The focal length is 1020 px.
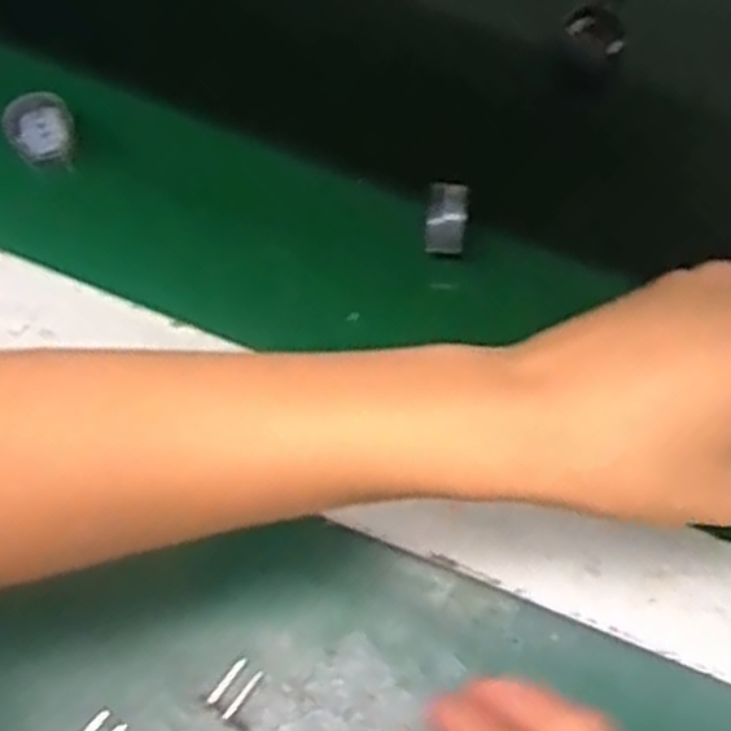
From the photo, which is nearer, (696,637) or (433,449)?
(433,449)

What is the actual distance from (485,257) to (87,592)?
0.208 metres

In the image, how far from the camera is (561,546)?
365mm

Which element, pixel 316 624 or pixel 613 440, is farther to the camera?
pixel 316 624

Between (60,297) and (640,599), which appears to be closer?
(640,599)

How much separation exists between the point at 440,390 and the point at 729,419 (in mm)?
81

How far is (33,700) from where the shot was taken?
361 mm

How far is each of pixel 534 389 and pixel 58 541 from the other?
0.139 meters

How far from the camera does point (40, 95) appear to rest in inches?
18.30

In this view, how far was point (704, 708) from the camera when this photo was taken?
13.47 inches

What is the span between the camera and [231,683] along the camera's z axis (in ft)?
1.169

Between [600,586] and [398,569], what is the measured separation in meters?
0.074

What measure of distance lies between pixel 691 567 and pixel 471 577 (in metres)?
0.081

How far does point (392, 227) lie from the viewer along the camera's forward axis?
0.440m

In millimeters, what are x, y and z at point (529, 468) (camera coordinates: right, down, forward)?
(46, 29, 283)

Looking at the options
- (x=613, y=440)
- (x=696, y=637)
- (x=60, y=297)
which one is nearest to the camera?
(x=613, y=440)

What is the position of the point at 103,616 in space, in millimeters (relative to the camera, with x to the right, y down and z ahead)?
(-95, 92, 370)

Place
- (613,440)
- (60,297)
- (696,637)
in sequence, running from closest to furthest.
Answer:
(613,440)
(696,637)
(60,297)

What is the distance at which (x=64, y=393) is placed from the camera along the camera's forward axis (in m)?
0.282

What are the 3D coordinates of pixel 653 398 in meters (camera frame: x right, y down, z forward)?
(0.080, 0.009, 0.278)

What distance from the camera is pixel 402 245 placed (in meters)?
0.441

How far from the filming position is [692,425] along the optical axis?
278 millimetres

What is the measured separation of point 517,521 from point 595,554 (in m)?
0.031
